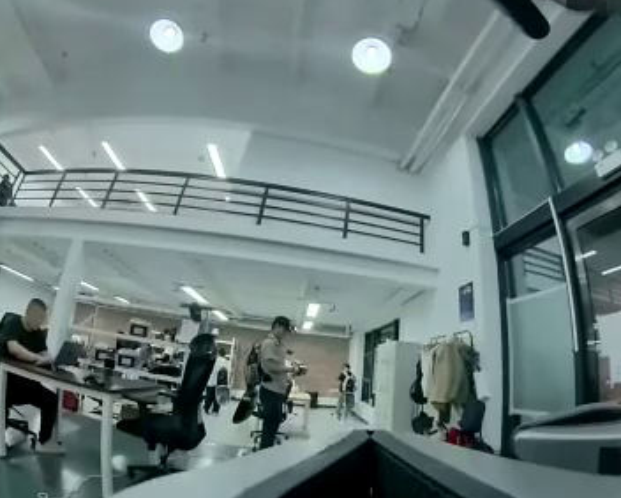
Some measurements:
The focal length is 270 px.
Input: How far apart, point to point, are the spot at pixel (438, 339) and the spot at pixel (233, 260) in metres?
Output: about 3.02 m
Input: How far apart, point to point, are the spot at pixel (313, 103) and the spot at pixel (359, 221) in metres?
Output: about 2.39 m
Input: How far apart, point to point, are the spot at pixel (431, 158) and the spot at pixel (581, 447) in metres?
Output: about 5.21 m
